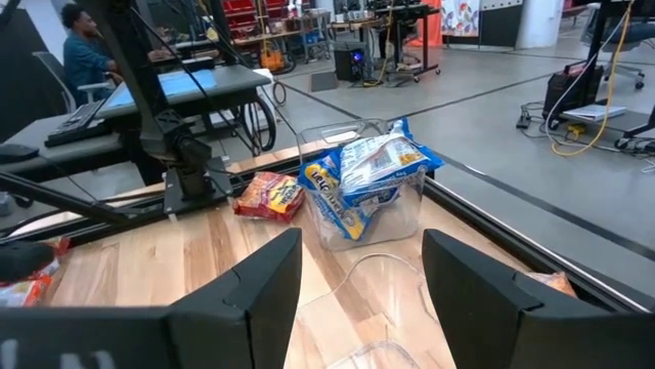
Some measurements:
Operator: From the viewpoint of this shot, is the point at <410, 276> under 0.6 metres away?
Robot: Yes
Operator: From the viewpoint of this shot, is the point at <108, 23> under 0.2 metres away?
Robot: No
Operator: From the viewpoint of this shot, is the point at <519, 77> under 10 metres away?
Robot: Yes
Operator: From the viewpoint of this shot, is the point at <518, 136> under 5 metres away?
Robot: Yes
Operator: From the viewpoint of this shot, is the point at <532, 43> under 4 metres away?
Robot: No
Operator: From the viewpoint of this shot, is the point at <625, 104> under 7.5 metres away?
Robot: Yes
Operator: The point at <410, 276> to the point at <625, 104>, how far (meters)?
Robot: It comes to 3.80 metres.
